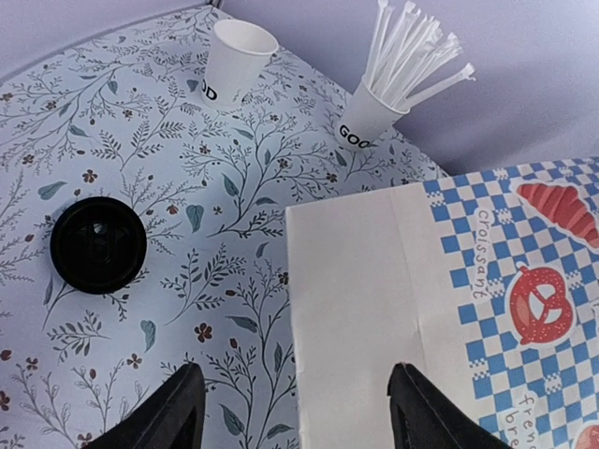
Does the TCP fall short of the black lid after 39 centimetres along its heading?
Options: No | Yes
No
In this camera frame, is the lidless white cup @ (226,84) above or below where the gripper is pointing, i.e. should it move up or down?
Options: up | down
up
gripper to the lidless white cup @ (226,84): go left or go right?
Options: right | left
left
